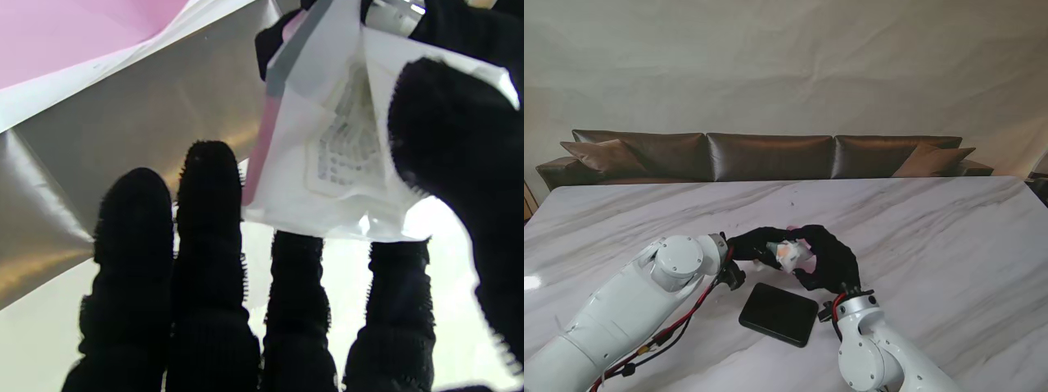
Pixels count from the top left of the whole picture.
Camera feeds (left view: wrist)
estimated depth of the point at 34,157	46.3 centimetres
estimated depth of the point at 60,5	22.8 centimetres
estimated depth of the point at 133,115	49.8 centimetres
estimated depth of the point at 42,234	46.2 centimetres
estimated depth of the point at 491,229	6.1 centimetres
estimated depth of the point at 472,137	6.5 centimetres
